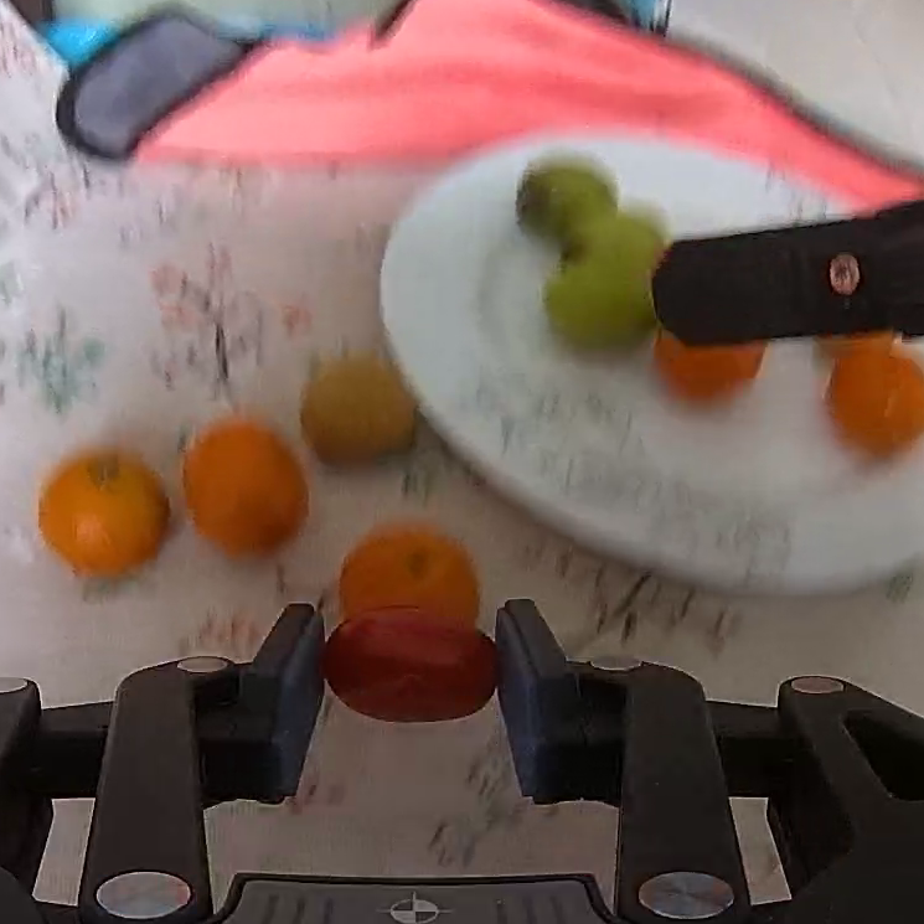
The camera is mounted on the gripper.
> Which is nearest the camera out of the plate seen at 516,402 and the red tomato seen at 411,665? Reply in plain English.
The red tomato.
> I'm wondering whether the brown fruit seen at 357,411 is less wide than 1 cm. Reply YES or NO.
NO
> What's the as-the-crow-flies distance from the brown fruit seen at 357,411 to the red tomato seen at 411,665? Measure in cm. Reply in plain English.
Roughly 10.8 cm in a straight line.
